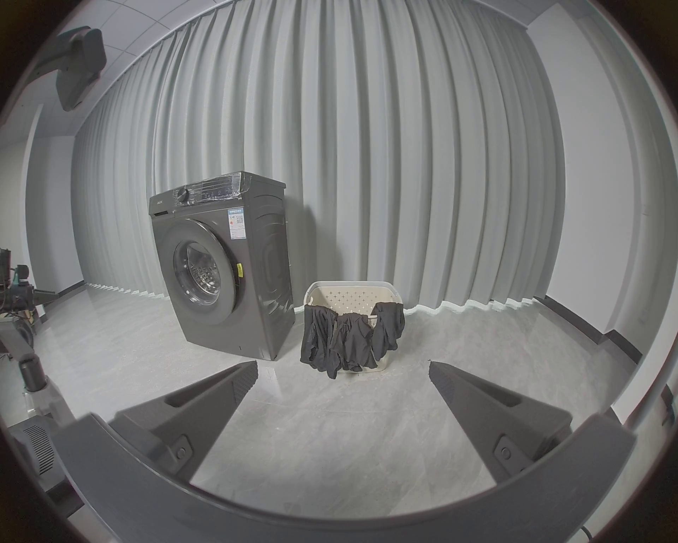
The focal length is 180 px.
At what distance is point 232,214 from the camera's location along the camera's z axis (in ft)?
1.914

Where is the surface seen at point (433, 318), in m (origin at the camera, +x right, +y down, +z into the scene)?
(0.640, 0.322, 1.142)

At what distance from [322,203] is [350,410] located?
3.433 ft

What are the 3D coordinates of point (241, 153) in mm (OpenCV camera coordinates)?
(-654, -791, 1012)

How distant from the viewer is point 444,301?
128.8 centimetres

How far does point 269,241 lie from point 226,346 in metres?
0.579

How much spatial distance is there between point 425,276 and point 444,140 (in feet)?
2.964

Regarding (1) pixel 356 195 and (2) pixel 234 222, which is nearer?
(2) pixel 234 222

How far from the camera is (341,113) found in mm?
912

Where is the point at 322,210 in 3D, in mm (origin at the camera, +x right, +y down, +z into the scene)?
(-103, -366, 1068)

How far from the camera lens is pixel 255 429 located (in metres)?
0.487

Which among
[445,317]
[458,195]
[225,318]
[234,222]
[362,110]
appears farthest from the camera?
[445,317]

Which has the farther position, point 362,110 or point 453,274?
point 453,274

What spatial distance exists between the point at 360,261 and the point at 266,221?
624mm

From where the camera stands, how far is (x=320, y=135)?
0.915m

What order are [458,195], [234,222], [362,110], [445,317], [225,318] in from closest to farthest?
[234,222], [225,318], [362,110], [458,195], [445,317]

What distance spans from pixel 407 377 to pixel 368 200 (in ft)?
3.221

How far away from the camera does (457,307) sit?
122.3 cm

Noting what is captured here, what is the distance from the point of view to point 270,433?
1.583 ft

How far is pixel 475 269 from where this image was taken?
45.12 inches

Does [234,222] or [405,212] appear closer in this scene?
[234,222]

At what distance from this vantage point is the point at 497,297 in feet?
3.905

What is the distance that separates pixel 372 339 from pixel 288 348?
50.9cm
